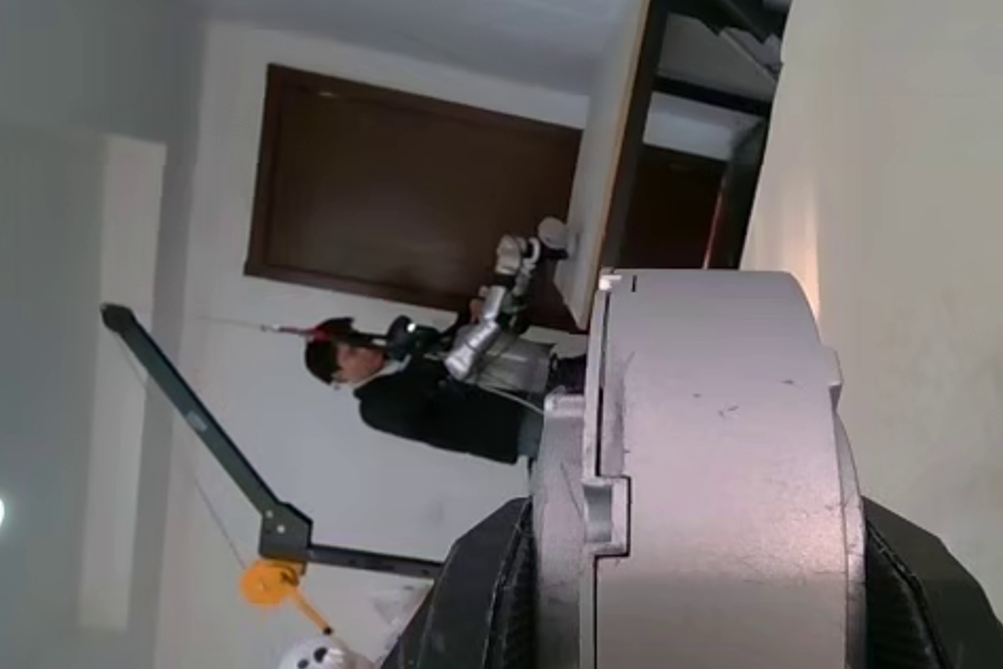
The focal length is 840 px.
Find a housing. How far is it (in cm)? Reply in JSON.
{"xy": [722, 593], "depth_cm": 7.7}
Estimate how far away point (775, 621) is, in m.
0.076
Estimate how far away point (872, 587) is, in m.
0.084
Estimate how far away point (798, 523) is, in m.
0.078
